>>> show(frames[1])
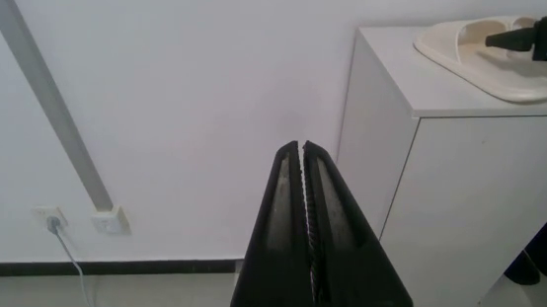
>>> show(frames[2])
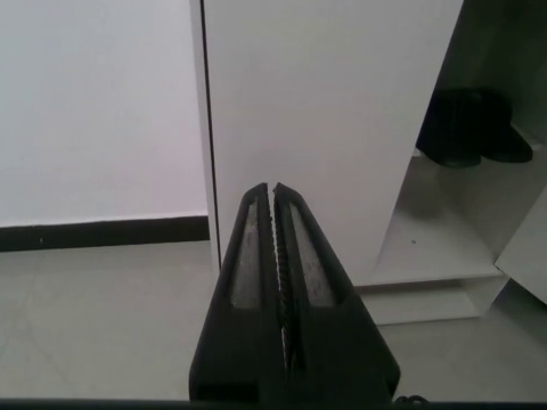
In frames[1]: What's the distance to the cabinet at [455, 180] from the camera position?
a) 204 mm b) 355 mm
b) 355 mm
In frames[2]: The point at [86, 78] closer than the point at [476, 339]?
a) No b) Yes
b) Yes
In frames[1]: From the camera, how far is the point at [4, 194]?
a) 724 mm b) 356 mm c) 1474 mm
a) 724 mm
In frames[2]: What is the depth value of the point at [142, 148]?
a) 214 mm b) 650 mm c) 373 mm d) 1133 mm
b) 650 mm
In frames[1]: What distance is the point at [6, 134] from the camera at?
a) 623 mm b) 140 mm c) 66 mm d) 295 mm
a) 623 mm
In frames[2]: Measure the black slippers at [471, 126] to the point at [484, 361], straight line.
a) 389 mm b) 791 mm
a) 389 mm
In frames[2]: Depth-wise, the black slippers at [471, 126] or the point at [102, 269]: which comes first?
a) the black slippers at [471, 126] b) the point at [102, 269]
a) the black slippers at [471, 126]
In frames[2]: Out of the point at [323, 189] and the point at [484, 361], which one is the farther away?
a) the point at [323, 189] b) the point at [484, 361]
b) the point at [484, 361]
